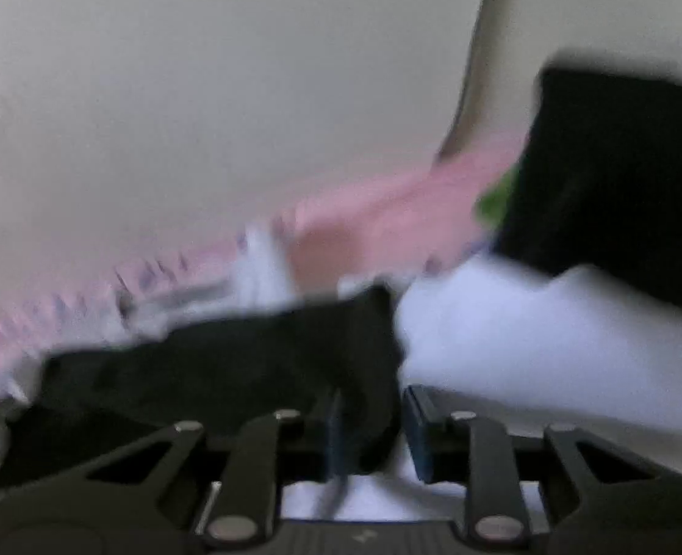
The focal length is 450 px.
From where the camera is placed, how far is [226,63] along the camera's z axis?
0.31m

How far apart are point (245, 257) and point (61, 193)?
23.6cm

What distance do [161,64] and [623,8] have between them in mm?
344

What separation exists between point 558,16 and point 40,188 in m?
0.51

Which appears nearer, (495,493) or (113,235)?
(495,493)

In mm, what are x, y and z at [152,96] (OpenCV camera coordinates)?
(-157, -150, 331)

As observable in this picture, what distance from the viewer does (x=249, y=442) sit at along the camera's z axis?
0.08 metres

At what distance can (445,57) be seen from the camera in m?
0.28

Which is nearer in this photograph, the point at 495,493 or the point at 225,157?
the point at 495,493

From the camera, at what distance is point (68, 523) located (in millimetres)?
50

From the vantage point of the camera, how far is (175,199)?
0.41 meters

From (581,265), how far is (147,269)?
415 mm

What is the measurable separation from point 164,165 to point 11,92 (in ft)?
0.64

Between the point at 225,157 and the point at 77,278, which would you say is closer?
the point at 225,157

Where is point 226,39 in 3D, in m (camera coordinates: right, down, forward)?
(-0.086, -0.175, 0.293)

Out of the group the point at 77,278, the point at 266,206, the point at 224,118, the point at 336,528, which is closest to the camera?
the point at 336,528

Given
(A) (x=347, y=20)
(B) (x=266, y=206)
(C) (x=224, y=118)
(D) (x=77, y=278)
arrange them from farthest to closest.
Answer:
1. (D) (x=77, y=278)
2. (B) (x=266, y=206)
3. (C) (x=224, y=118)
4. (A) (x=347, y=20)

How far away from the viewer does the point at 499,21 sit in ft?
0.84

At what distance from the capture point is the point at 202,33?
0.29 meters

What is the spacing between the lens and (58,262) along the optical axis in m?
0.50

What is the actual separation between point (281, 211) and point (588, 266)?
283 mm

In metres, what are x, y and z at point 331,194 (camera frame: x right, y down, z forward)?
(-0.008, -0.069, 0.372)

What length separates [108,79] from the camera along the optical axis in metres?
0.32
